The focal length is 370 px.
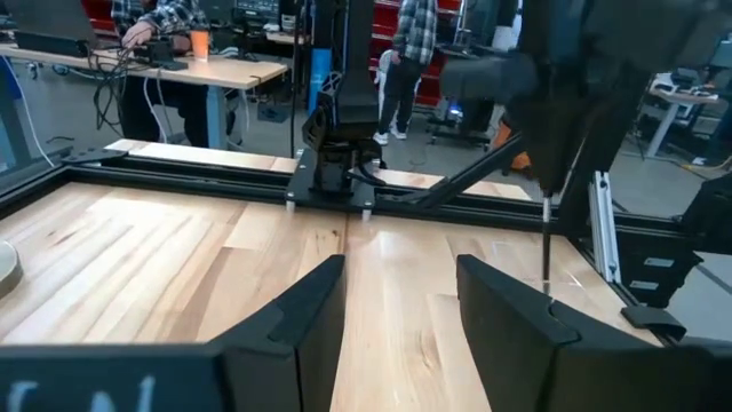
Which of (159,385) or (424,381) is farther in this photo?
(424,381)

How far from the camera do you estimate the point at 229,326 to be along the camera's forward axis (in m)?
0.322

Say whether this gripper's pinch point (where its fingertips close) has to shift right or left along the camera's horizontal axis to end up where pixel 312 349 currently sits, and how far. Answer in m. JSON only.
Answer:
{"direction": "left", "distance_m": 0.020}

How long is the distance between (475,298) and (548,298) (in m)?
0.019

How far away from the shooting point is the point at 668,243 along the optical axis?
56.3 cm

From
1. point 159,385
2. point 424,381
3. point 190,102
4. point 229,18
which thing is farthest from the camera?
point 229,18

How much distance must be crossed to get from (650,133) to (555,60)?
4.991 m

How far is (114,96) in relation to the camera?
5.852 ft

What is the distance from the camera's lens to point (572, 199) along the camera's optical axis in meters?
0.537

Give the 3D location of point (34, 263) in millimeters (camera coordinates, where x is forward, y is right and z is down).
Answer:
(357, -326, 53)

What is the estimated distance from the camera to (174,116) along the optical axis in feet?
6.622

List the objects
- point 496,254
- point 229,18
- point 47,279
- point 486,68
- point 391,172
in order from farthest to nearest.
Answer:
point 229,18, point 391,172, point 496,254, point 47,279, point 486,68

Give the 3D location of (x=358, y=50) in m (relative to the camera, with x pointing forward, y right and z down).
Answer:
(0.452, -0.013, -0.194)

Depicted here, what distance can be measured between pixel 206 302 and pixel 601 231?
490mm

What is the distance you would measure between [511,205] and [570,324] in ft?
1.831

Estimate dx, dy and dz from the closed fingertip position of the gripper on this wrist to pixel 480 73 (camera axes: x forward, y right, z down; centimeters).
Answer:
(10.9, 5.6, -9.9)

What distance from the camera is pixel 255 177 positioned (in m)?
0.564

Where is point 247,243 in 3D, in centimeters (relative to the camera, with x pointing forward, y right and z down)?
(43.5, -14.3, 4.0)

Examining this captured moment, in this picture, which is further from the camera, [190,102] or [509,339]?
[190,102]

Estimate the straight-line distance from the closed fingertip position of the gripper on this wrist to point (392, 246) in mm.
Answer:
364

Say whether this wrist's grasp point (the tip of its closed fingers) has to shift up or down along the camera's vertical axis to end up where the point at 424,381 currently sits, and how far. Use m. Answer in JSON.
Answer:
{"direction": "down", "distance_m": 0.120}

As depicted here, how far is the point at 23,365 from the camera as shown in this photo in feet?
0.116

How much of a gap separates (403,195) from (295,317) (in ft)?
1.687

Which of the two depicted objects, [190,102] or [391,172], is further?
[190,102]

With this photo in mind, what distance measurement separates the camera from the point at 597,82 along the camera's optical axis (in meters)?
0.244

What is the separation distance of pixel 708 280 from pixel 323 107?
8.713ft

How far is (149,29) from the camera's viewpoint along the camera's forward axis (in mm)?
1662
